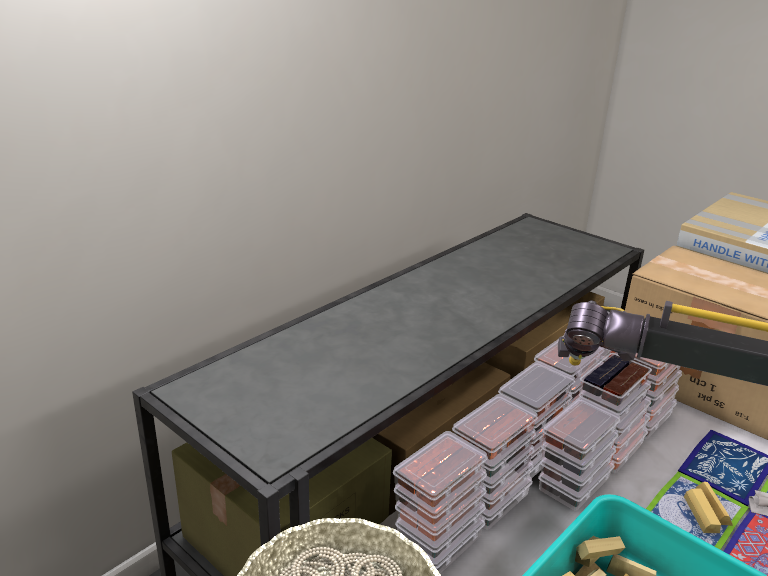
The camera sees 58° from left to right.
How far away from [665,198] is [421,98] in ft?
5.475

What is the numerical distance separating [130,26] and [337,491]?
111.6 centimetres

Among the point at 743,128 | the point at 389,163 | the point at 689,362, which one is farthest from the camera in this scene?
the point at 743,128

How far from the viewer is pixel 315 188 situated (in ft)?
7.139

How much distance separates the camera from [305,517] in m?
1.238

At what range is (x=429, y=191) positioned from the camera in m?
2.629

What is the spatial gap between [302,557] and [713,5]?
3002 millimetres

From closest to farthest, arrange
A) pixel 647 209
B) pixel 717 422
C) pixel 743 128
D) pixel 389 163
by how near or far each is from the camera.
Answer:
pixel 717 422, pixel 389 163, pixel 743 128, pixel 647 209

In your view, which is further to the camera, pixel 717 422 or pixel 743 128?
pixel 743 128

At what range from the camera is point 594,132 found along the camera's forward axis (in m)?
3.505

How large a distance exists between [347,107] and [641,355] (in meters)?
1.265

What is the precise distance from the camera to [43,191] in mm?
1550

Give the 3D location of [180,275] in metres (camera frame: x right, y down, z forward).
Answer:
(-0.554, -0.034, 1.903)

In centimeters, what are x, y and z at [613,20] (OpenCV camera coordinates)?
(107.1, -124.8, 326.1)

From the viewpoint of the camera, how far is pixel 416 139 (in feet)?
8.095

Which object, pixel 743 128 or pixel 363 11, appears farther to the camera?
pixel 743 128

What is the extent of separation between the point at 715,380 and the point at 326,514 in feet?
3.309

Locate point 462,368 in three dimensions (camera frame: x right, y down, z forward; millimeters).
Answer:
(170, 174, 1510)

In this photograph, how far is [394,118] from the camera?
234.3cm

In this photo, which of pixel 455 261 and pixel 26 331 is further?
pixel 455 261

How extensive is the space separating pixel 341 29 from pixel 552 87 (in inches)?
52.44

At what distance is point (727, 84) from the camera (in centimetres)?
312.0

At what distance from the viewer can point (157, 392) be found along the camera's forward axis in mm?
1392
